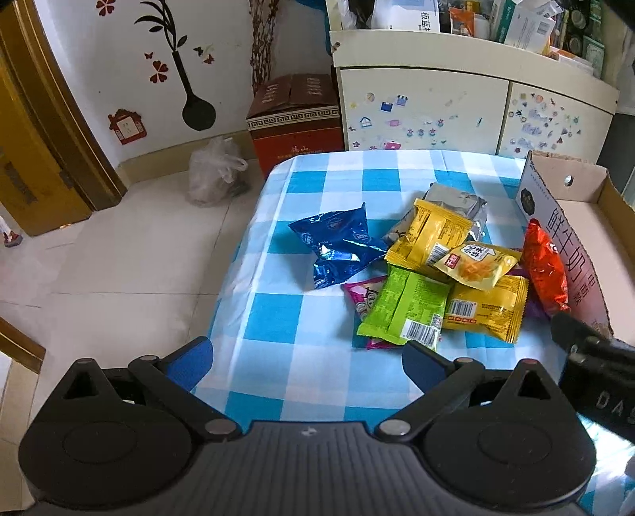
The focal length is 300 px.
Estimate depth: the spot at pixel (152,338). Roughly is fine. approx. 64 cm
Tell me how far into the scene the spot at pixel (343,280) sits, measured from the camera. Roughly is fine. approx. 30 cm
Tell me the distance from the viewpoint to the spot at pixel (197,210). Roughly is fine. approx. 89 cm
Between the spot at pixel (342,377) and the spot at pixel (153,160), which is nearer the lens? the spot at pixel (342,377)
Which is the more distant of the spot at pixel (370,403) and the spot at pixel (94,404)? the spot at pixel (370,403)
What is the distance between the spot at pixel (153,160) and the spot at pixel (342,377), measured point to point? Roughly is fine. approx. 115 cm
